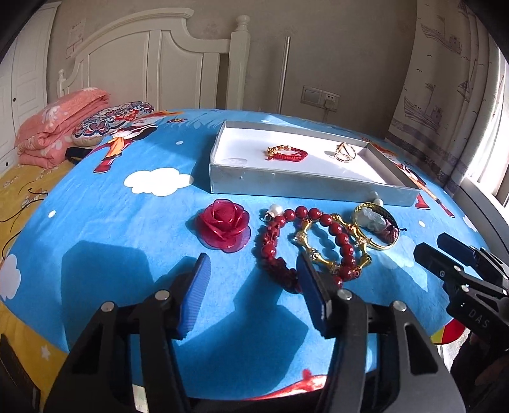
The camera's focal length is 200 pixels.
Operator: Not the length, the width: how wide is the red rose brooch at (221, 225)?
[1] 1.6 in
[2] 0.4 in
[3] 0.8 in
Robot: [1] 1.6 in
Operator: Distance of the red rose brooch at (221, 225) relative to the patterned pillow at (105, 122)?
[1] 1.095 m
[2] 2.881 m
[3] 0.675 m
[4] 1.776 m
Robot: [3] 0.675 m
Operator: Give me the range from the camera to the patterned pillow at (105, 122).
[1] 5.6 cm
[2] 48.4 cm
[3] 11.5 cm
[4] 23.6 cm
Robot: [2] 48.4 cm
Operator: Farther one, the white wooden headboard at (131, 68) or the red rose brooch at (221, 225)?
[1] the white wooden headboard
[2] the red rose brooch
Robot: [1] the white wooden headboard
